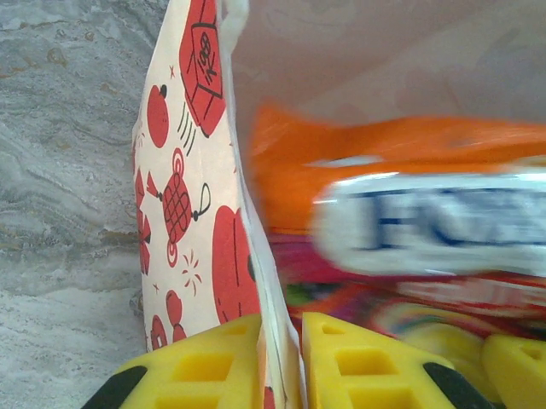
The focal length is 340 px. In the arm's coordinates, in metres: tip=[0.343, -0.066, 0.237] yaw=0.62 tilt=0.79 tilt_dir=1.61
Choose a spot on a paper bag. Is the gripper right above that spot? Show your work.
Paper bag: pixel (183, 214)
Spot straight below the gripper: (210, 307)
Error right in the image ≈ -0.010 m
Error up in the image ≈ 0.045 m
Image right, in the arm's axes = (cos(yaw), sin(yaw)) = (cos(0.62), sin(0.62)) = (0.814, 0.581)
Image up, in the arm's axes = (-sin(yaw), cos(yaw)) = (-0.581, 0.814)
Move = error right × image right + error up × image up = -0.010 × (0.814, 0.581) + 0.045 × (-0.581, 0.814) = (-0.034, 0.031) m
New position = tip + move = (0.343, -0.066) + (-0.034, 0.031) = (0.309, -0.035) m
Distance to move = √((-0.034)² + 0.031²) = 0.046 m
Lined up (within 0.02 m)? 0.046 ≥ 0.02, so no
